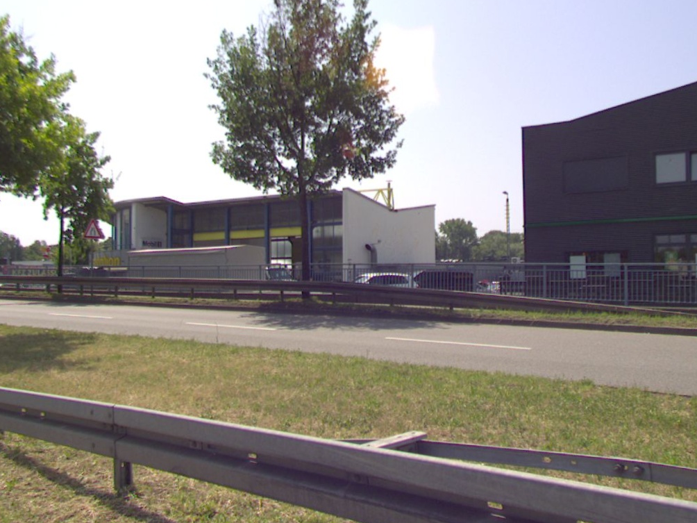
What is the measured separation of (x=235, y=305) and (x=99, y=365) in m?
11.3

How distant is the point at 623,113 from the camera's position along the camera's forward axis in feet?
83.4

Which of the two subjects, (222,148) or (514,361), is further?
(222,148)

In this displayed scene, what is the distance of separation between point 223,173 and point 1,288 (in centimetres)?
1865

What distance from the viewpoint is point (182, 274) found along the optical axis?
28.3m

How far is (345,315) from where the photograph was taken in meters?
18.1

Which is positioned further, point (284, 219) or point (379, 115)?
point (284, 219)

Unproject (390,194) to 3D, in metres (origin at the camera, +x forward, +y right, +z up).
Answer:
(41.80, 2.57, 3.98)

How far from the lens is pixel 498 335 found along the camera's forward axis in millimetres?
13573

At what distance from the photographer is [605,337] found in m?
12.8

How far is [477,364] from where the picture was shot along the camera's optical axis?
978 cm

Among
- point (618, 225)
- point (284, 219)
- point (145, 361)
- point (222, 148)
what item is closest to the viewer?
point (145, 361)

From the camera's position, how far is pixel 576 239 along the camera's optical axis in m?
26.4

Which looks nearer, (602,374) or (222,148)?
(602,374)

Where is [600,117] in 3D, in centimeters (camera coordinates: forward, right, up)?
(2592, 956, 532)

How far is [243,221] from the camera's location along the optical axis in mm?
41715

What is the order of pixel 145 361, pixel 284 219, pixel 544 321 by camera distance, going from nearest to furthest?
1. pixel 145 361
2. pixel 544 321
3. pixel 284 219

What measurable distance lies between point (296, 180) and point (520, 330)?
8.95 m

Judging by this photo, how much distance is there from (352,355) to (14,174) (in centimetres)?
694

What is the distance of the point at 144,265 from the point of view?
2999cm

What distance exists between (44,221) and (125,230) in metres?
16.7

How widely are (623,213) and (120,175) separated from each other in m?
20.2

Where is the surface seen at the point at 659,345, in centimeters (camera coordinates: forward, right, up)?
(1135, 518, -136)
